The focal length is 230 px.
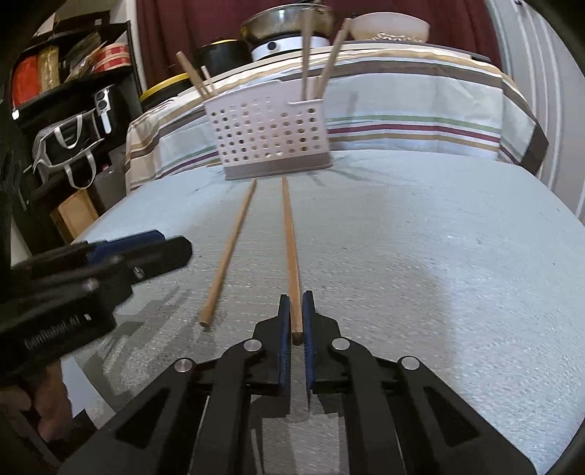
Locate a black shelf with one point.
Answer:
[55,110]

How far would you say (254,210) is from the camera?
0.25m

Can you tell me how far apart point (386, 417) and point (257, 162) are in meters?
0.35

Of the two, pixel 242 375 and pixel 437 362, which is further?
pixel 437 362

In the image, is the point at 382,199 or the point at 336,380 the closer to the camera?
the point at 336,380

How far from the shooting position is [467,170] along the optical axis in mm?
252

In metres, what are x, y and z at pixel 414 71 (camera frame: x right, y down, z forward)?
(0.249, -0.362, 0.307)

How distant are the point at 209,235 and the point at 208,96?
0.789 ft

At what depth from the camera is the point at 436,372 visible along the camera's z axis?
0.266 feet

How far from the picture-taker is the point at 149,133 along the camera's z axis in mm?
632

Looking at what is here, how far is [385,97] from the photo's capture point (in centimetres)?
36.9

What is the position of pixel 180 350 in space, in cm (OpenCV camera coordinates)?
(-7.4, 6.7, 11.9)

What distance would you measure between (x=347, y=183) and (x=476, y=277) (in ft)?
0.61

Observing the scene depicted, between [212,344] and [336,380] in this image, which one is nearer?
[336,380]

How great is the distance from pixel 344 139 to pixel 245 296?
0.44 metres

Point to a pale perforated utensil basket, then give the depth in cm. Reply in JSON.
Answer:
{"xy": [272, 137], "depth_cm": 30.7}

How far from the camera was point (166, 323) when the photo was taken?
139mm

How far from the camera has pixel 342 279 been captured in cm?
14.5

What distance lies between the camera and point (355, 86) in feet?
1.23
